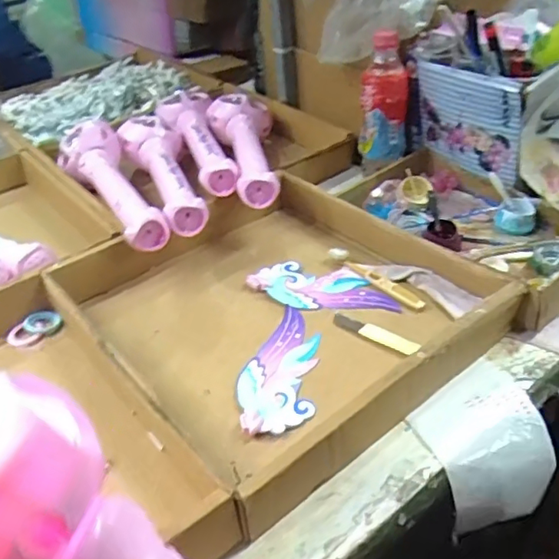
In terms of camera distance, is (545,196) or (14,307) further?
(545,196)

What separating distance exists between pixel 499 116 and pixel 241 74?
631 millimetres

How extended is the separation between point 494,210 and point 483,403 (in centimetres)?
30.1

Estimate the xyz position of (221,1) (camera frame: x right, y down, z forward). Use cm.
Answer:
(-10.8, -52.0, 105.2)

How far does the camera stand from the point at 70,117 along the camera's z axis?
3.115ft

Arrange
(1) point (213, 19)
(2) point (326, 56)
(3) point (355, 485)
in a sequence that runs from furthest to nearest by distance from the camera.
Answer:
(1) point (213, 19)
(2) point (326, 56)
(3) point (355, 485)

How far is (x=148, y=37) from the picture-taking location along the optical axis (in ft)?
3.915

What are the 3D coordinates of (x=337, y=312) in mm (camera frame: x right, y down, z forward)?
(62, 36, 602)

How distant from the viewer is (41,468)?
0.201m

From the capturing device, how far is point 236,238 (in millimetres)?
727

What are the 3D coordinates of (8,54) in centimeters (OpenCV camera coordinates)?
(-97.0, -80.6, 201.2)

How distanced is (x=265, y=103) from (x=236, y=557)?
2.383 feet

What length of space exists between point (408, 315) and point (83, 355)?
34.4 cm

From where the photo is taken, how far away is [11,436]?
19.9 centimetres

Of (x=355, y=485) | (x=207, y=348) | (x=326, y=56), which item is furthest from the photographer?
(x=326, y=56)

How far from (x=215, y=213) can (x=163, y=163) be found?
0.103m

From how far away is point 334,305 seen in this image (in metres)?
0.620

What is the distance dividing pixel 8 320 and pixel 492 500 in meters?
0.513

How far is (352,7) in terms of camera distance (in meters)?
0.720

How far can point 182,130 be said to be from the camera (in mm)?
884

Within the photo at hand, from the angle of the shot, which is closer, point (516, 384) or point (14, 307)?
point (516, 384)

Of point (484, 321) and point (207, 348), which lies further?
point (207, 348)

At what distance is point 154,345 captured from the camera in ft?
1.930
